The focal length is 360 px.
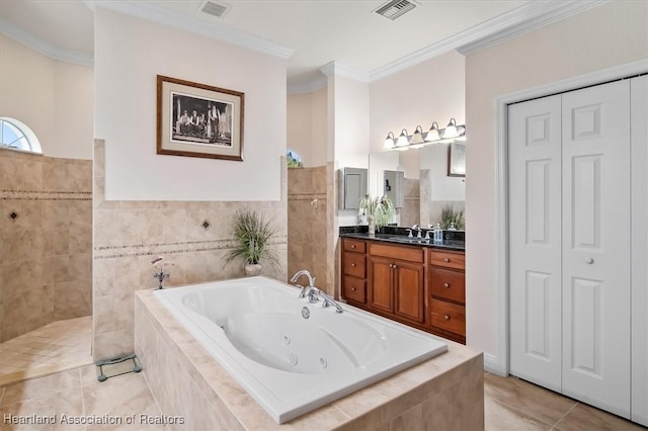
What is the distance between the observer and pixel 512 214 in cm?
261

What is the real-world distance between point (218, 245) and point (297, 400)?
7.60 feet

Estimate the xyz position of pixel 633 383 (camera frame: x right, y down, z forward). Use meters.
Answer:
(1.76, 0.96, 2.06)

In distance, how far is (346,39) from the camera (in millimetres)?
3486

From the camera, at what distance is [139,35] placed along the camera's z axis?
2918 millimetres

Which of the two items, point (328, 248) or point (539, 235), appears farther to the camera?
point (328, 248)

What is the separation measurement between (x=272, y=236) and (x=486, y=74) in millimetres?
2344

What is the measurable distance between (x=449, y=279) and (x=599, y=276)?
106cm

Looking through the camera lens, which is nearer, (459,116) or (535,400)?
(535,400)

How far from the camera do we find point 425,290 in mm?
3209

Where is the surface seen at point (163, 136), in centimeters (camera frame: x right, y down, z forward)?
(-134, -66, 303)

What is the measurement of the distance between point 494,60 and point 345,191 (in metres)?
2.03

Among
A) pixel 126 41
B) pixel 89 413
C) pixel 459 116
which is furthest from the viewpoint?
pixel 459 116

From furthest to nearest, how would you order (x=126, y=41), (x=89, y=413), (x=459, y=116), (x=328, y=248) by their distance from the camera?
1. (x=328, y=248)
2. (x=459, y=116)
3. (x=126, y=41)
4. (x=89, y=413)

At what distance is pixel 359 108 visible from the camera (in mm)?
4395

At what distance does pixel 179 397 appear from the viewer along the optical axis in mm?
1731

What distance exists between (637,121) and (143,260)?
138 inches

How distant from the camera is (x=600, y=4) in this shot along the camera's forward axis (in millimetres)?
2207

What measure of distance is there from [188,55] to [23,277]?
255cm

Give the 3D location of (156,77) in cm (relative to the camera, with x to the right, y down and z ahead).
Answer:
(-138, -114, 299)

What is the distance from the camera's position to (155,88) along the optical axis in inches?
118

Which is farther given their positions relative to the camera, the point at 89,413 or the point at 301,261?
the point at 301,261

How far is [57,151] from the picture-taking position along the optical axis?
12.0 feet
